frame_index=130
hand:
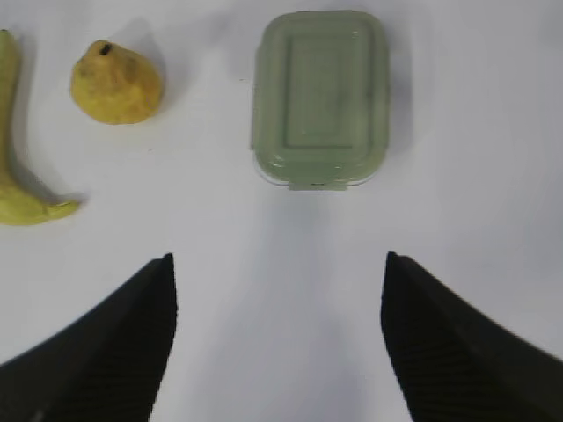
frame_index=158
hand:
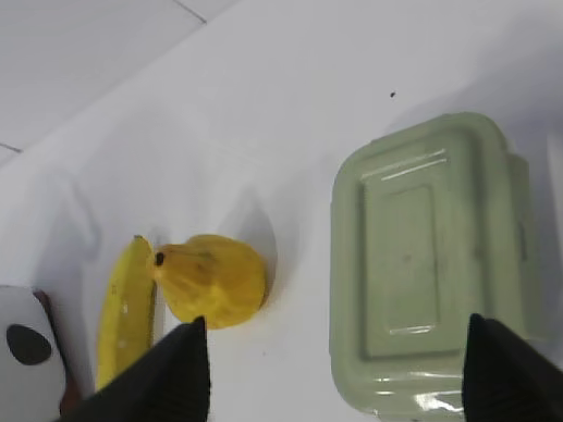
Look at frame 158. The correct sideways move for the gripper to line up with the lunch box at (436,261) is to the right.
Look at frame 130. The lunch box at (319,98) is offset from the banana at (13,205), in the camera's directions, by 25 cm right, 8 cm up and 3 cm back.
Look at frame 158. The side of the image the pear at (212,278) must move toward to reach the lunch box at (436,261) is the right.
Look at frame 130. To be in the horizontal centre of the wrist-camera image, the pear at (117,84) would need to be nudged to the right.
